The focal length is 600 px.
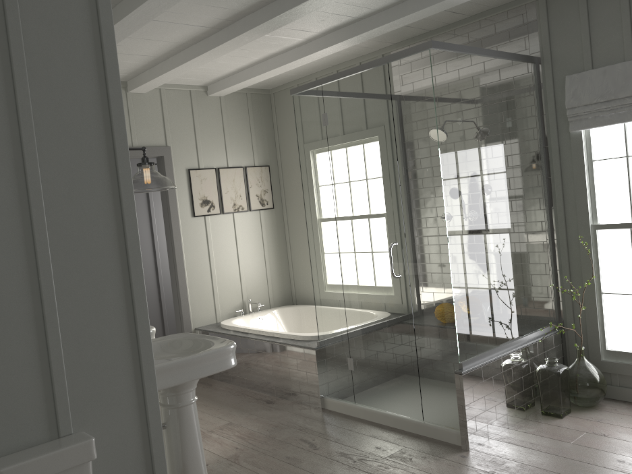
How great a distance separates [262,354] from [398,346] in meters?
1.42

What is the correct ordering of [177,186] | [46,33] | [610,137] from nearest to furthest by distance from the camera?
[46,33]
[610,137]
[177,186]

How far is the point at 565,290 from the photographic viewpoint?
13.0 ft

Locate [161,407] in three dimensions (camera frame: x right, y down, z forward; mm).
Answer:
(-739, 817, 2808)

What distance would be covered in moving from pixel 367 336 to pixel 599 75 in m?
2.25

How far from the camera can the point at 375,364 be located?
403cm

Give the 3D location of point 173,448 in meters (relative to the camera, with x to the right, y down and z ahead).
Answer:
(-0.67, 1.00, 2.77)

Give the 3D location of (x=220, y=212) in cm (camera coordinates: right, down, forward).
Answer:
(-94, -24, 584)

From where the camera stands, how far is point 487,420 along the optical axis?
363 centimetres

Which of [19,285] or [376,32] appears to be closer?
[19,285]

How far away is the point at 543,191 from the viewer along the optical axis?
4282mm

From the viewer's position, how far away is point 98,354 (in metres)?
2.16

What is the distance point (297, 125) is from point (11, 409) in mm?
2897

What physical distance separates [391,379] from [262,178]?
2.94m

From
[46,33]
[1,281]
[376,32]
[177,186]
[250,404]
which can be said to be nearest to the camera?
[1,281]

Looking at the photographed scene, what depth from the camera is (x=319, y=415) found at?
429cm

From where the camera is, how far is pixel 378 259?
391 centimetres

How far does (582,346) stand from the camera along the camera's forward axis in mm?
4050

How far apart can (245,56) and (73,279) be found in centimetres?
324

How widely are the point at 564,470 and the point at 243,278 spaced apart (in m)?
3.57

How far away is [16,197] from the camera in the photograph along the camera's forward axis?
1980mm

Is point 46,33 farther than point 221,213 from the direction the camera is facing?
No

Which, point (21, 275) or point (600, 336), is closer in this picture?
point (21, 275)
